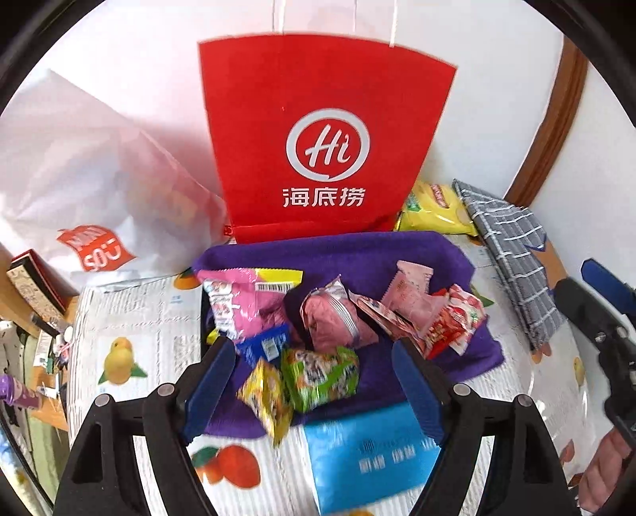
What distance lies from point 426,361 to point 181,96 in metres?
0.372

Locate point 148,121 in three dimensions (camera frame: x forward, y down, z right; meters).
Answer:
(0.228, -0.213, -0.229)

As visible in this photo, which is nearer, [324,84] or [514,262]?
[324,84]

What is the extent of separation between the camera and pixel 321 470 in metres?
0.145

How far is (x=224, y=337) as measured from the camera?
10.5 centimetres

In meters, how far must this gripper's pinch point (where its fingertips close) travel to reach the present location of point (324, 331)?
0.098

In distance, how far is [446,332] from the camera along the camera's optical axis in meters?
0.241

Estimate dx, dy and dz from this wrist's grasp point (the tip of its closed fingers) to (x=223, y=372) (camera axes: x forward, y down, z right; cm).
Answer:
(-3.7, 0.6, -3.8)

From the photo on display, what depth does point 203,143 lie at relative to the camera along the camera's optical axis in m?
0.286

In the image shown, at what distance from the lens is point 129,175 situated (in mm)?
164

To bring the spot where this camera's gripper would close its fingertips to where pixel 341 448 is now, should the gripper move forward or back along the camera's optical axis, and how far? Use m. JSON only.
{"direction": "forward", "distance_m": 0.025}

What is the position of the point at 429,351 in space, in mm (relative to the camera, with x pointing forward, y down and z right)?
(249, 86, 133)

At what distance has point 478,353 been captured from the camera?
0.239 m

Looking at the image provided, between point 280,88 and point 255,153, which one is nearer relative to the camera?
point 280,88

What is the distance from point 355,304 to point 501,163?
1.706 ft

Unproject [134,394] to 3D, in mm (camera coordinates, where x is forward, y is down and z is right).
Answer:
(204, 140, -211)

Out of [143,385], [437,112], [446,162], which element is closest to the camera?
[437,112]

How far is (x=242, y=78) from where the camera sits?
142 millimetres

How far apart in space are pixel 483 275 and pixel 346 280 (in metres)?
0.245

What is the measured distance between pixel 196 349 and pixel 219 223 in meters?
0.173

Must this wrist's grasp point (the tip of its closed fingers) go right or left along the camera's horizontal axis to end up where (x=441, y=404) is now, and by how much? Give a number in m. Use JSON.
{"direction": "right", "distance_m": 0.042}

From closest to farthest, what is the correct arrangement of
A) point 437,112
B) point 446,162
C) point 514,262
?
1. point 437,112
2. point 514,262
3. point 446,162

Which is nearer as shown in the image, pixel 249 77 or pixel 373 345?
pixel 249 77

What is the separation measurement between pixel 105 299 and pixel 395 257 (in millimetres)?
435

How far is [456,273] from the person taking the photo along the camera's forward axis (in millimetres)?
303

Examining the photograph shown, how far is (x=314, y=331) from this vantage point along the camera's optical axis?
233 millimetres

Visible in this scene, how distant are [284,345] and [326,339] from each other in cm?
4.0
